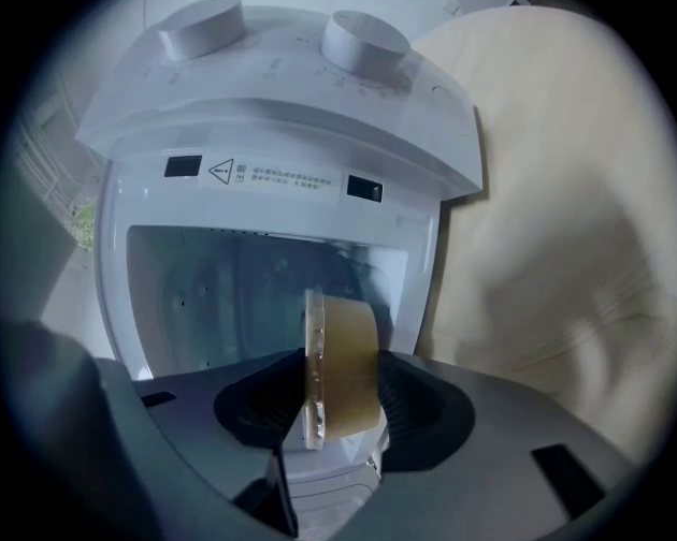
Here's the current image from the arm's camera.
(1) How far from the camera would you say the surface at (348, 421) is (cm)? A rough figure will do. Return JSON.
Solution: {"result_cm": 8}
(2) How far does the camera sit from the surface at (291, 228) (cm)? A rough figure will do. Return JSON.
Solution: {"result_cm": 9}
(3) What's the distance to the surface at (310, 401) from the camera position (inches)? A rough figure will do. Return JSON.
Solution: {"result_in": 3}
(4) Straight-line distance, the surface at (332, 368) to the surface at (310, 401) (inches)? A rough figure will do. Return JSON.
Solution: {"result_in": 1}
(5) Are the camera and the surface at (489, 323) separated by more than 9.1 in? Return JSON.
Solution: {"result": false}
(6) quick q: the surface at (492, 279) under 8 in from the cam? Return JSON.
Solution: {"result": true}
